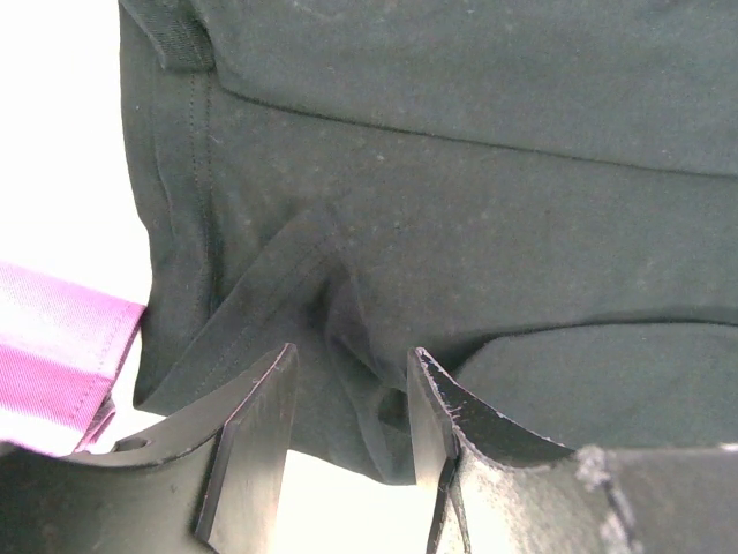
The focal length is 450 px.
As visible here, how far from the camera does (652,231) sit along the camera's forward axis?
8.44 inches

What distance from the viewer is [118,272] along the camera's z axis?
176 mm

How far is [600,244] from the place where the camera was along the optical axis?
0.211m

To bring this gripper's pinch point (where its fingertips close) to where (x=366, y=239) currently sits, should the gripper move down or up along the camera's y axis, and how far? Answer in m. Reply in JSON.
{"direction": "up", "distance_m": 0.042}

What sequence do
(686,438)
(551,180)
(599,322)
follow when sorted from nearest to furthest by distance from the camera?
(551,180)
(599,322)
(686,438)

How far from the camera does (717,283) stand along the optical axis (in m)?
0.229

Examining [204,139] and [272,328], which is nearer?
[204,139]

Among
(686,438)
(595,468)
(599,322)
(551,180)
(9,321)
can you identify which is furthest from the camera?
(686,438)

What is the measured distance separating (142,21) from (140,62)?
0.045ft

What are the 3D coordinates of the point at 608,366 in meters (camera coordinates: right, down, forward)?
(0.119, 0.044, 0.230)

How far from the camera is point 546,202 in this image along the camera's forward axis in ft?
0.660

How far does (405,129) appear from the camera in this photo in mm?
183

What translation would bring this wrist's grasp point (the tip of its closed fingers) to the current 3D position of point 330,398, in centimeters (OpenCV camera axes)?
(-1.3, 3.0, 5.8)

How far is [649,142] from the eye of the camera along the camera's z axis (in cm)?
20.3

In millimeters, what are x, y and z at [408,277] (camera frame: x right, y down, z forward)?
(14, -1, 198)

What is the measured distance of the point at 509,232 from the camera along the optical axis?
7.94 inches

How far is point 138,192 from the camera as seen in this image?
171mm

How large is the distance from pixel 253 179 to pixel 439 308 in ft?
0.320

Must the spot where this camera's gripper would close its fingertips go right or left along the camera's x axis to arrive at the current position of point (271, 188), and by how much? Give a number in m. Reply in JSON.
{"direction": "left", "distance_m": 0.034}

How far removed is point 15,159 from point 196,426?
14.4 centimetres

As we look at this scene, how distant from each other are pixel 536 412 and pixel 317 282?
0.432 feet

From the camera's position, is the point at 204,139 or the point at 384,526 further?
the point at 384,526

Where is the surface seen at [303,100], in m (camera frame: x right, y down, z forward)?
(-0.028, -0.069, 0.173)

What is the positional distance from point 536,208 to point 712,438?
6.97 inches

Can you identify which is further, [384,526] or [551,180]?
[384,526]

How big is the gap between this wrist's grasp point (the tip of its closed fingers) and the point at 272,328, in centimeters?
5.8
